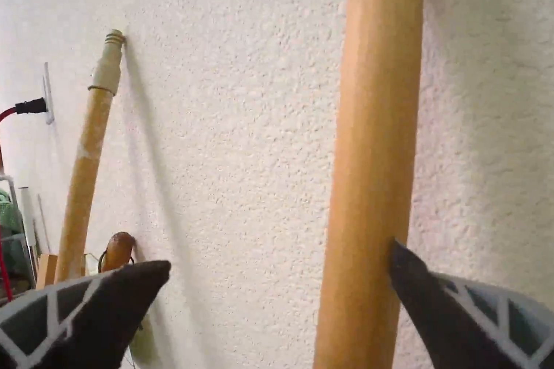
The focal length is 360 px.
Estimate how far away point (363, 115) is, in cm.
12.8
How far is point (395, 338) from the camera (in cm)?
12.9
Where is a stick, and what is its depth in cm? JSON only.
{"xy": [375, 140], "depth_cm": 12.6}
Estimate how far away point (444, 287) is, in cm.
8.4
